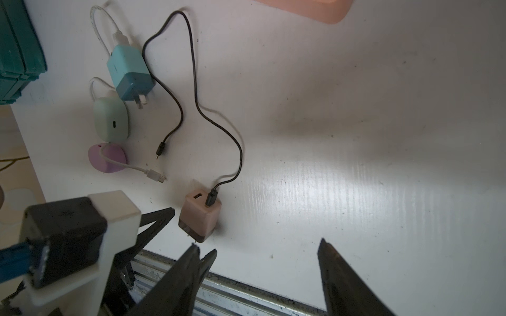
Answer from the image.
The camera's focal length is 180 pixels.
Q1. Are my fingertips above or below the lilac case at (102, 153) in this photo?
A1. Below

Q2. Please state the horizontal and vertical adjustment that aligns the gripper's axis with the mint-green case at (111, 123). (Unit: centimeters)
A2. 20.3 cm left, then 1.6 cm up

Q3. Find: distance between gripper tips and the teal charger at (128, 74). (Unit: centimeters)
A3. 22.4 cm

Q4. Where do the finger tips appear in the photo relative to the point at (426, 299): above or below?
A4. Above

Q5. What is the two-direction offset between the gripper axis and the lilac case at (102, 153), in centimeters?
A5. 23.1 cm left, then 2.7 cm down

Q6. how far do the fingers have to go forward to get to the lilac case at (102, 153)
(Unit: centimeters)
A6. 16.9 cm

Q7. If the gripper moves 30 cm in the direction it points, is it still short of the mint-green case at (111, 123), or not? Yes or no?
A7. No

